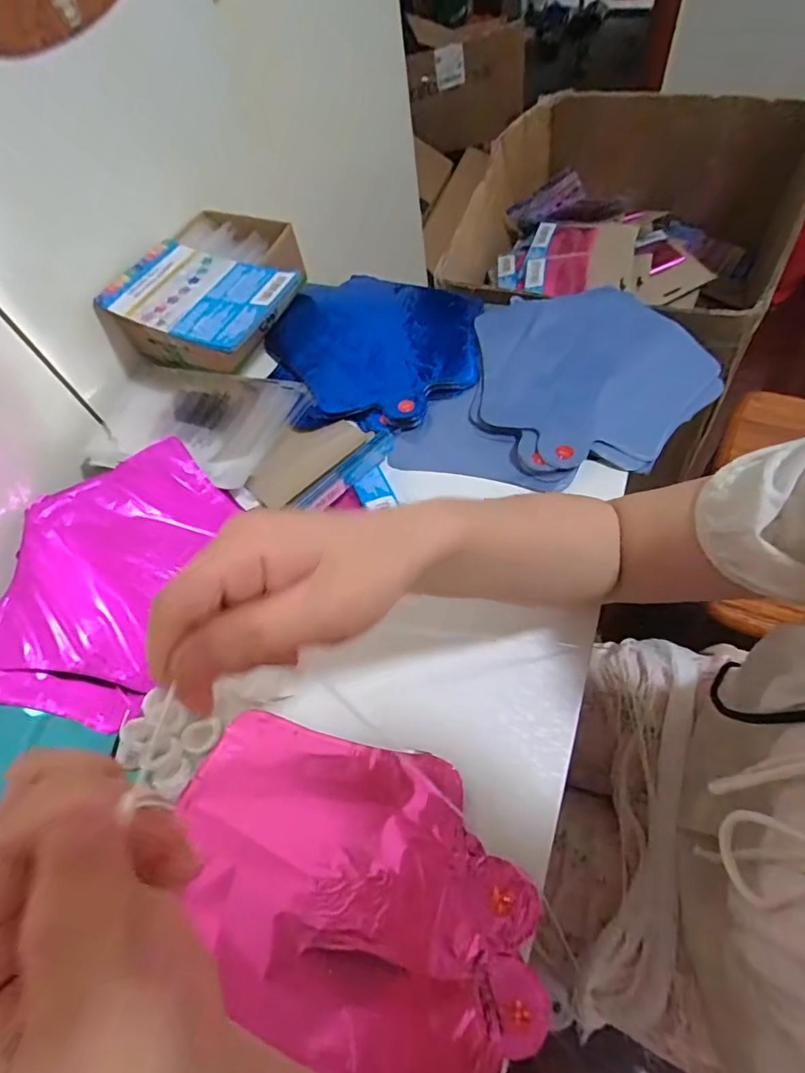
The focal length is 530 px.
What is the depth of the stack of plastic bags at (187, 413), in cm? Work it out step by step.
Edges: (107, 396), (286, 427)
Physical size ≈ 18.8 cm
Size in the image = √((286 − 107)² + (427 − 396)²) = 182 px
Distance from the camera = focal length × physical size ÷ size in the image = 530 × 18.8 ÷ 182 = 54.7 cm
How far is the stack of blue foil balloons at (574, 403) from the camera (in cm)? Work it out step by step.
Edges: (395, 437), (722, 390)
Physical size ≈ 32.2 cm
Size in the image = √((722 − 395)² + (437 − 390)²) = 330 px
Distance from the camera = focal length × physical size ÷ size in the image = 530 × 32.2 ÷ 330 = 51.7 cm
